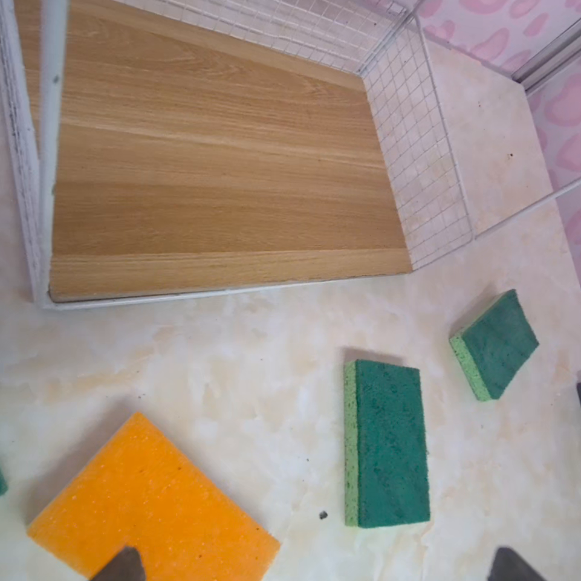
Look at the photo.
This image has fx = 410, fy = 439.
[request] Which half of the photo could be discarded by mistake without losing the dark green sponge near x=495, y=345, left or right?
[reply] Left.
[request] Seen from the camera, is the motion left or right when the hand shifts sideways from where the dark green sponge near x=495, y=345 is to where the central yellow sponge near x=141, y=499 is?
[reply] Left.
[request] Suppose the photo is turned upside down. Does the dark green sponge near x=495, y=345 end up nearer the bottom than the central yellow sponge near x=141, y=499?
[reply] Yes.
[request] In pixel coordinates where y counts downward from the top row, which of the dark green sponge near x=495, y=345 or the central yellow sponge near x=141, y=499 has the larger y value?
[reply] The central yellow sponge.
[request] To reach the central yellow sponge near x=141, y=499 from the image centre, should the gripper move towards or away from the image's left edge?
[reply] Towards.
